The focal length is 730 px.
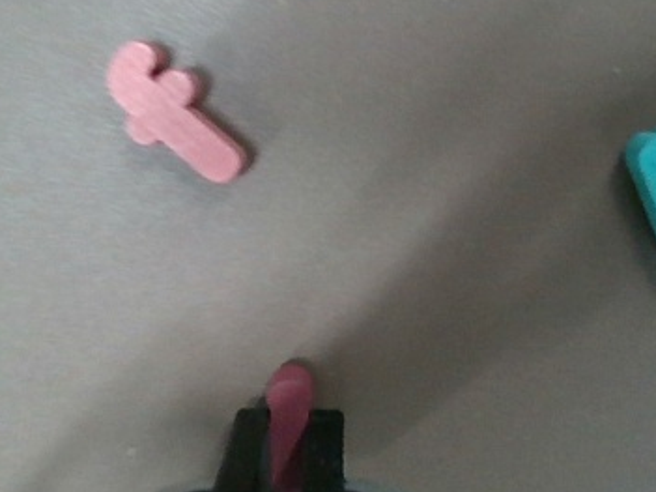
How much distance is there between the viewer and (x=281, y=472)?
0.531 ft

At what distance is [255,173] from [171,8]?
38 mm

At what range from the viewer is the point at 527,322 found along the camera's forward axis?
0.159 metres

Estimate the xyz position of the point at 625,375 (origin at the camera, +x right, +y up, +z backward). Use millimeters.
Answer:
(65, -28, -161)

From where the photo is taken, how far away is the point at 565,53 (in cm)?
14.5

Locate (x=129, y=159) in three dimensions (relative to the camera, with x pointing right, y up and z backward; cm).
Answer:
(-4.2, 1.8, -15.3)

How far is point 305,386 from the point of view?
0.522ft

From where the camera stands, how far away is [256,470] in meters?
0.141

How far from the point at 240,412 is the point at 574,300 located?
7.7cm

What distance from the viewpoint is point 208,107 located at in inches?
5.88

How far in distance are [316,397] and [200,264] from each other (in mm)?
39

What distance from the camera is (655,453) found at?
0.165 m

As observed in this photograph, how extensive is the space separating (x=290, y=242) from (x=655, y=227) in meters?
0.076

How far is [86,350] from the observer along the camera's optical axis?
16.3cm

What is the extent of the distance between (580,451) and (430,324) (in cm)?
4.5

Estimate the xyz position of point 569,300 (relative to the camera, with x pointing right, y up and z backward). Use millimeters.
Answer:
(52, -11, -157)

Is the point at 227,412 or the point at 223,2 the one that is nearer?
the point at 223,2

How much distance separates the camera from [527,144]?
149 millimetres

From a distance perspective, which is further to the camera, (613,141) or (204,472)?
(204,472)

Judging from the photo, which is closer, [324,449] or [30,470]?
[324,449]
